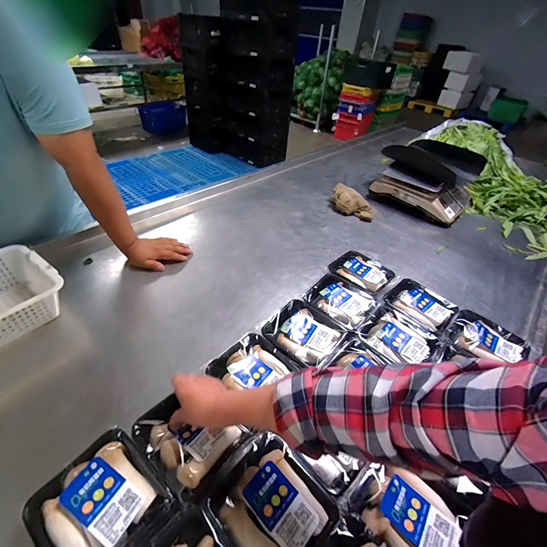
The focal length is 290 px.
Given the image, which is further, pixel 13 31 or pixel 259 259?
pixel 259 259

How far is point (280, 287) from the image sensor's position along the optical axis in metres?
0.777

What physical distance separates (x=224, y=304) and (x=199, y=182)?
2.026 metres

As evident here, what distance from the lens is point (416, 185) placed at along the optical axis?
109.0 cm

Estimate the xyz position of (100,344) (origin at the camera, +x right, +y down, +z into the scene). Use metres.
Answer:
(-0.368, 0.151, 0.609)

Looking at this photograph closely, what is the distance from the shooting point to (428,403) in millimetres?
242

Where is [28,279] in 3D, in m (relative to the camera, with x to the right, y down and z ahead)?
(-0.598, 0.015, 0.697)

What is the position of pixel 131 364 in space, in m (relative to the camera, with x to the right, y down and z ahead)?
(-0.293, 0.187, 0.588)

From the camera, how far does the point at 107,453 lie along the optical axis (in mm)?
422

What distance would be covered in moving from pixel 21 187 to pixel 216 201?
0.561m

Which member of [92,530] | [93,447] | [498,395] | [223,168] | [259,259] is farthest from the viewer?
[223,168]

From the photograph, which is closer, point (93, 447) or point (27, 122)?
point (93, 447)

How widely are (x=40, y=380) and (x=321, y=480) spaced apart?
53.4 centimetres

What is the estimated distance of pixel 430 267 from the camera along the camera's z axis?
0.887m

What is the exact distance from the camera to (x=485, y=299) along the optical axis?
79.6 cm

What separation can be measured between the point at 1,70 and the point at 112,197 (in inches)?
11.29

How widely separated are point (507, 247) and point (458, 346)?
2.129 feet

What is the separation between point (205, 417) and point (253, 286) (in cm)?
41.2

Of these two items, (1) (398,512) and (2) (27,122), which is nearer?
(1) (398,512)

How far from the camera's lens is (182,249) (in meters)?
0.842

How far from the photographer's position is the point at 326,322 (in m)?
0.650

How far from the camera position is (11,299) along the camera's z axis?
66.5 centimetres

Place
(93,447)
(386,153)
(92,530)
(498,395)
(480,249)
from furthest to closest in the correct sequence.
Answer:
(386,153) > (480,249) > (93,447) > (92,530) > (498,395)
